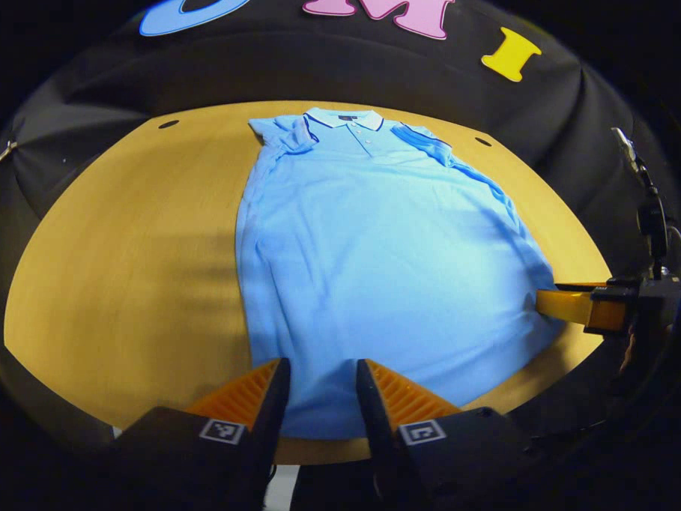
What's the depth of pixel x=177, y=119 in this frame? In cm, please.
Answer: Roughly 41.8 centimeters from the viewpoint.
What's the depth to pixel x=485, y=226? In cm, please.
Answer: The camera is 25.9 centimeters from pixel x=485, y=226.
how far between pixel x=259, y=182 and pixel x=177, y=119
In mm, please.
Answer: Best guess: 485 millimeters.
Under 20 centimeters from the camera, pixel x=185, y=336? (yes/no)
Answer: yes
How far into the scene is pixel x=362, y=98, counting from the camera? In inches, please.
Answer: The camera is 21.2 inches from pixel x=362, y=98.
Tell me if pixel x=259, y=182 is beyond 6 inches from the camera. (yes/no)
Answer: yes
